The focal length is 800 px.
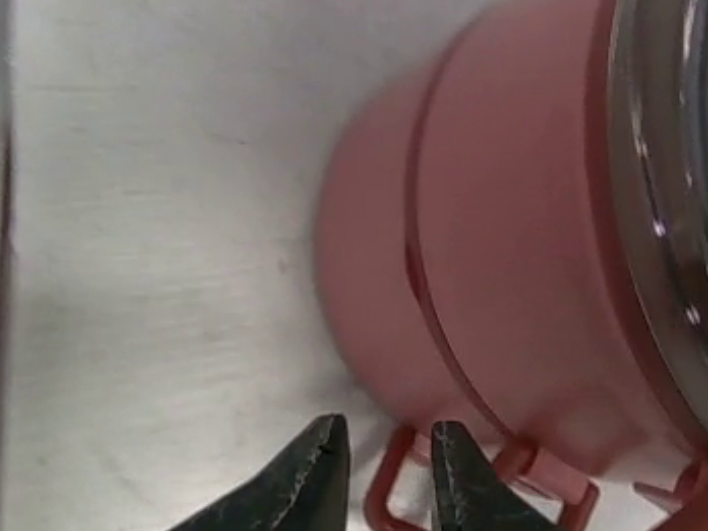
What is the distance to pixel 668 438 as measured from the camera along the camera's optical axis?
13.8 centimetres

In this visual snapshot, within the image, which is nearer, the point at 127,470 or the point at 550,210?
the point at 550,210

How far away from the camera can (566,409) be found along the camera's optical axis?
0.16 meters

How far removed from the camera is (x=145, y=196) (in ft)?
0.78

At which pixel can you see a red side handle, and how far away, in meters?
(383, 489), 0.246 meters

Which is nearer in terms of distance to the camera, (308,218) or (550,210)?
(550,210)

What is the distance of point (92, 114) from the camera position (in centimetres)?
23.6

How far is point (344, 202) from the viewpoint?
9.39 inches

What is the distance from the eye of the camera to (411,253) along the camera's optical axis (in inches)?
7.74

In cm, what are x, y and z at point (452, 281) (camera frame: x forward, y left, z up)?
(18.1, -2.3, -0.4)

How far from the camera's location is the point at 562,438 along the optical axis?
17.3 cm

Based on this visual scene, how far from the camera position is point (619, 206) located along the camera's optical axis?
0.13 metres

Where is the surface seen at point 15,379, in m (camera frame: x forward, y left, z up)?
(0.219, 0.090, -0.031)

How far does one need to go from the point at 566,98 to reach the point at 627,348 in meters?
0.05

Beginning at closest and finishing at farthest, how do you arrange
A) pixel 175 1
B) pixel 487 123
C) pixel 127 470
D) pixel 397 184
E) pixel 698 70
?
pixel 698 70 < pixel 487 123 < pixel 397 184 < pixel 127 470 < pixel 175 1

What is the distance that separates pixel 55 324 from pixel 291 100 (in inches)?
3.90

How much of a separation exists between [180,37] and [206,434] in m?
0.12

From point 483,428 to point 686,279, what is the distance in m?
0.09
